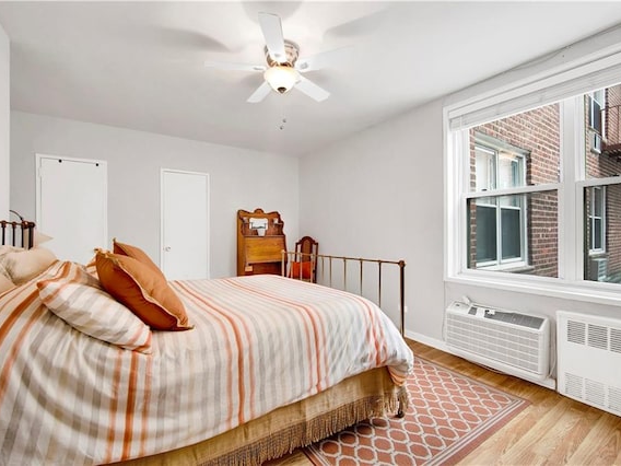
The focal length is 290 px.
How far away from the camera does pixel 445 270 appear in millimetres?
2909

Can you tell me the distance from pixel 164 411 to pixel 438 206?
2800mm

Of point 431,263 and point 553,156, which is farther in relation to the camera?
point 431,263

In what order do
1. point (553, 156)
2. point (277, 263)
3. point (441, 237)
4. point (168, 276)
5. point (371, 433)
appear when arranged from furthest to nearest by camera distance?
point (277, 263) > point (168, 276) > point (441, 237) > point (553, 156) > point (371, 433)

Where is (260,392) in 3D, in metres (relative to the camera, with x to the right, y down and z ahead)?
(-0.22, 0.70, 1.29)

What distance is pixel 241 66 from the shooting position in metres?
1.95

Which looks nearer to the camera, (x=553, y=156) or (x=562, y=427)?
(x=562, y=427)

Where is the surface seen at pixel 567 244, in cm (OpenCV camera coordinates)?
(192, 9, 226)

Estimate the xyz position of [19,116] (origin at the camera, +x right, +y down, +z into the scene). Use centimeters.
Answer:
(-317, -126, 308)

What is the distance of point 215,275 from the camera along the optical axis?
432 cm

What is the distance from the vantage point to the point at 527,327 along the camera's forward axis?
2.25 metres

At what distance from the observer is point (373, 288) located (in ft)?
12.3

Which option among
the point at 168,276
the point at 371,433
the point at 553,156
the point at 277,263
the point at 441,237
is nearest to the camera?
the point at 371,433

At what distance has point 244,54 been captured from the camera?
2.16 metres

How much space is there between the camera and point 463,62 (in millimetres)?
2336

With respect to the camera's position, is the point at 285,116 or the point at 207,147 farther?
the point at 207,147

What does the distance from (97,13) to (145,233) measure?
8.52 ft

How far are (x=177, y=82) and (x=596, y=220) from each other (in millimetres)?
3491

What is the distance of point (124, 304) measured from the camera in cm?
123

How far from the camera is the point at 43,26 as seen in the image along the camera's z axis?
183 cm

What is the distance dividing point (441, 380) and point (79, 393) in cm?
233

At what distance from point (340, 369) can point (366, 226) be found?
8.13ft

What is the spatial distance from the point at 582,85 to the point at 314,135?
266 cm
